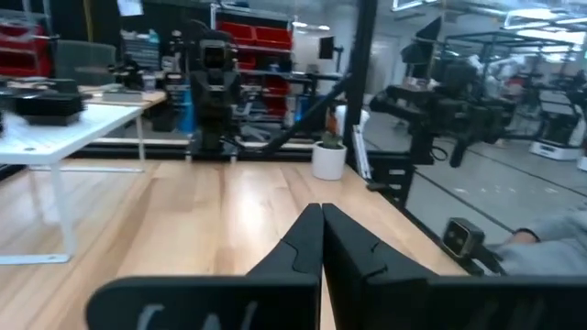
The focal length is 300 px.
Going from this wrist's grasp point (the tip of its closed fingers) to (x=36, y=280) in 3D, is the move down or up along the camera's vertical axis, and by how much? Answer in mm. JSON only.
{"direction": "down", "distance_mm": 104}

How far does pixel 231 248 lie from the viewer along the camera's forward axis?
1.354 ft

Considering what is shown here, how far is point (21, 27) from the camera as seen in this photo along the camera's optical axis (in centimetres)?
309.3

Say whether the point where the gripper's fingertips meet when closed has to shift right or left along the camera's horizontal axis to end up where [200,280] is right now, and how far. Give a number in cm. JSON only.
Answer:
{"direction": "left", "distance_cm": 2.1}

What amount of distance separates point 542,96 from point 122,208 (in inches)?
179.17

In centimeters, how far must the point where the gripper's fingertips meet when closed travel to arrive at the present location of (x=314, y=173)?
60.4

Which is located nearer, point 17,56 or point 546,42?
point 17,56

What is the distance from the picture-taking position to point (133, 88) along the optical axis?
7.318 ft

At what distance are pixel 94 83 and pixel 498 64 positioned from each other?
4505mm

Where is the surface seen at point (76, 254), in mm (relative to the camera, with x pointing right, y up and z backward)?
(-276, -109, -370)

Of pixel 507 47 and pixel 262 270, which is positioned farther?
pixel 507 47

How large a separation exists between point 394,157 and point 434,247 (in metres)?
0.437

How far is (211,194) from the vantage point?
1.863 ft

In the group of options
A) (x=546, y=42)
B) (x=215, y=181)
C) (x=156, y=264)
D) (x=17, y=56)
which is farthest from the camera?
(x=546, y=42)

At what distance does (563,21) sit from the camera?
3.345 meters

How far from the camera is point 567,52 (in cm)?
336.3

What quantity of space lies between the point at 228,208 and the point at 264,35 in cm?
359.1

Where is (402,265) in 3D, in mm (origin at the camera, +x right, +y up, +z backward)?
(23, -21, -63)

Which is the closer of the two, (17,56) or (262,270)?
(262,270)

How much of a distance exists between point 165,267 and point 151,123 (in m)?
1.840

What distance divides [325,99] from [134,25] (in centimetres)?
361.4

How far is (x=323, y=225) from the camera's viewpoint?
0.086 metres

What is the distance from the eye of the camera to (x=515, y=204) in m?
2.624

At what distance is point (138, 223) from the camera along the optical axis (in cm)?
45.1

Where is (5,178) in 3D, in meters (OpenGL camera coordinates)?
(-0.537, -0.019, -0.544)

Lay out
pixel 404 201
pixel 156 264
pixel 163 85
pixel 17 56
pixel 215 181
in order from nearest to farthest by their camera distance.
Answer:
pixel 156 264
pixel 215 181
pixel 404 201
pixel 163 85
pixel 17 56

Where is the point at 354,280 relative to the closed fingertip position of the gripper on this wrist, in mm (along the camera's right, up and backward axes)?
(3, -6, 43)
